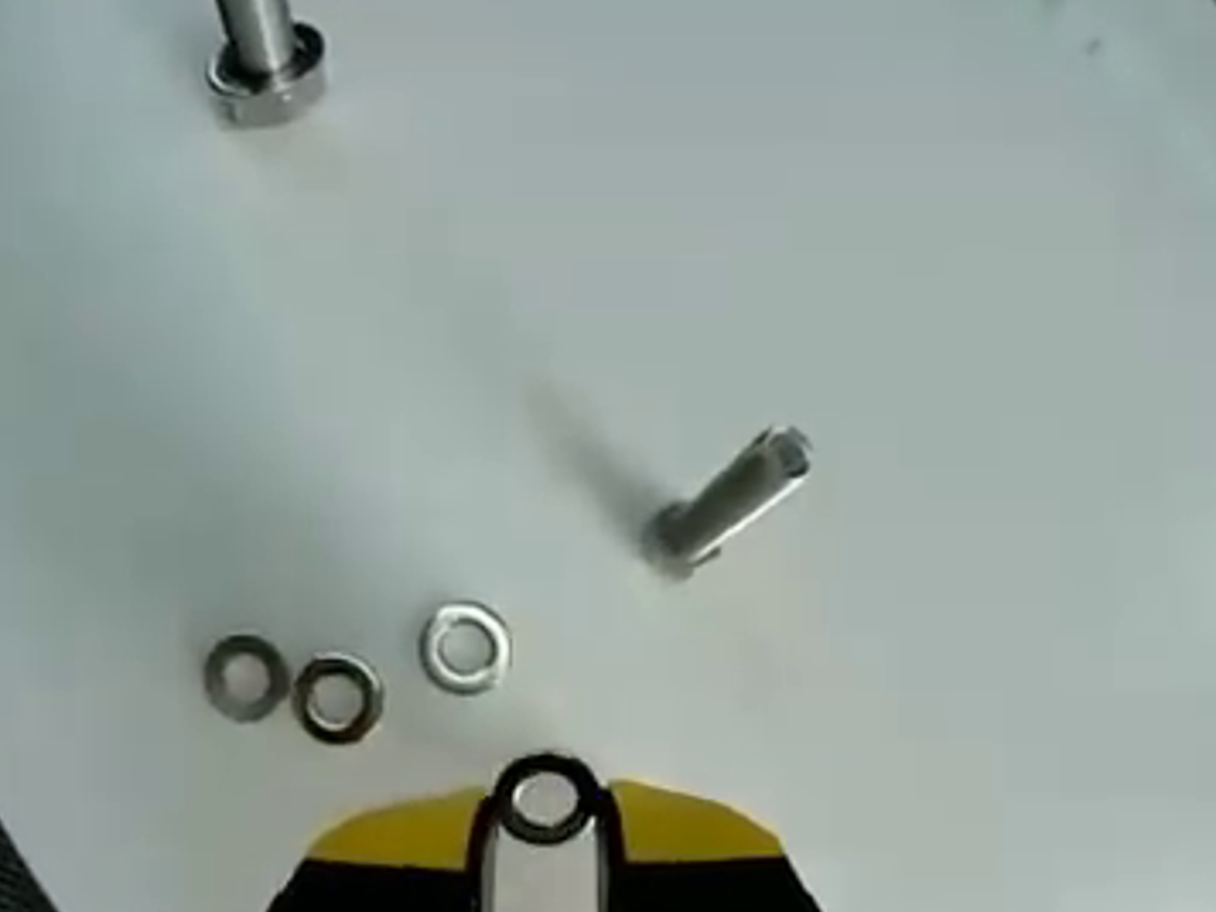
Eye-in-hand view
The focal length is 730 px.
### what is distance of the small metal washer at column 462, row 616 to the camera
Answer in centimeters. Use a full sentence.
The camera sees the small metal washer at column 462, row 616 at a depth of 14.8 centimeters.

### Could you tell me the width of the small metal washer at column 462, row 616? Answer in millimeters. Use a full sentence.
The small metal washer at column 462, row 616 measures 18 millimeters across.

